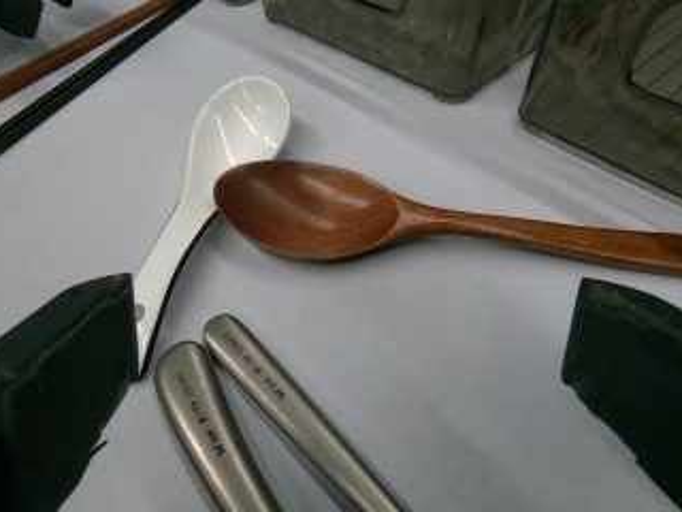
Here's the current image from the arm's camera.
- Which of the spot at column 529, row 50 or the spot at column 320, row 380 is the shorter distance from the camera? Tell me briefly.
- Should be the spot at column 320, row 380.
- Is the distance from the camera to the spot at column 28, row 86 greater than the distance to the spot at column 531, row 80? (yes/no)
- Yes
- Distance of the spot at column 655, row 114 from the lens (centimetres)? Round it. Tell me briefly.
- 16 cm, roughly.
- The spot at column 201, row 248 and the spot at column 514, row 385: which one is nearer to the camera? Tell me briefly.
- It looks like the spot at column 514, row 385 is nearer.
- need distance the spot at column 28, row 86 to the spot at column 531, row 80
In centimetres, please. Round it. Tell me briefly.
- They're about 27 cm apart.
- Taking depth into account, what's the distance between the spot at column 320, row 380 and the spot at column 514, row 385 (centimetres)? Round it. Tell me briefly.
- approx 5 cm
